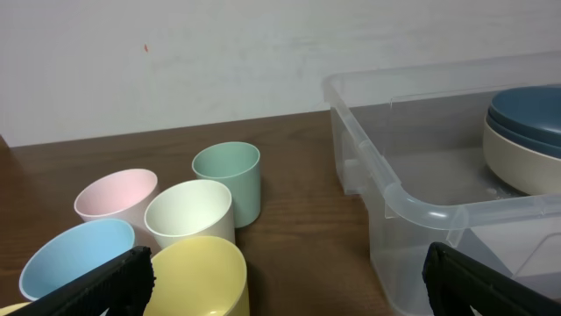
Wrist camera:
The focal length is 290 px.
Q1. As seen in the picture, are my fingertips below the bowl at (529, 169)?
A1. Yes.

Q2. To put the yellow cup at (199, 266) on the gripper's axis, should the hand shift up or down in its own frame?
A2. Move down.

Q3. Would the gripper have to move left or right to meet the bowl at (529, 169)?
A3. Right, judging by the image.

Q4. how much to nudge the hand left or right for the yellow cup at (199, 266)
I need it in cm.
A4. Around 6.6cm left.

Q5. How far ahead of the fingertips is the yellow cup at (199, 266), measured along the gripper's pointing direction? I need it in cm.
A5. About 9.5cm, forward only.

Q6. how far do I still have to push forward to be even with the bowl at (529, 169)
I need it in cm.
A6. Looks like 19.4cm.

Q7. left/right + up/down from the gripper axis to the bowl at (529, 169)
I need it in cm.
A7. Go 26.3cm right and 7.0cm down.

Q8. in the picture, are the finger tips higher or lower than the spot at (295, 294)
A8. The finger tips are higher in the picture.

